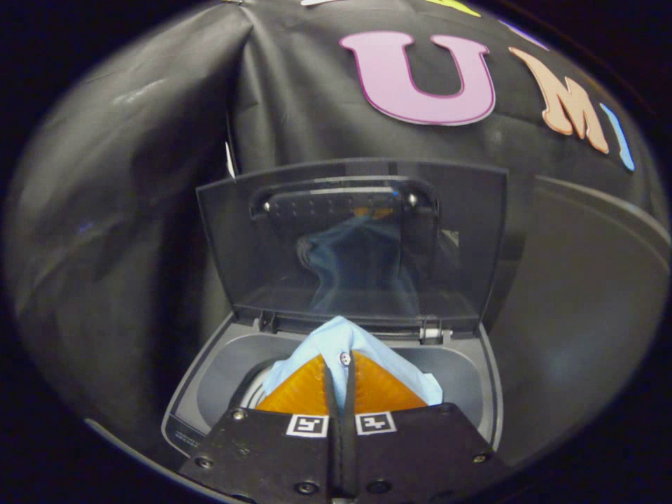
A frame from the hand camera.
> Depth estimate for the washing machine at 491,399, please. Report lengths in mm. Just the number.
141
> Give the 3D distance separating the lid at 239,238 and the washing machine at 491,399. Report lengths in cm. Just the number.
35.4
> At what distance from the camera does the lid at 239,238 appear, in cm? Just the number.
26.3
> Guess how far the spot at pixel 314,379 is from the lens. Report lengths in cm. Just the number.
9.9
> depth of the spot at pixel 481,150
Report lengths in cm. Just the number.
32.9
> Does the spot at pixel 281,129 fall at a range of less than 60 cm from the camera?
Yes
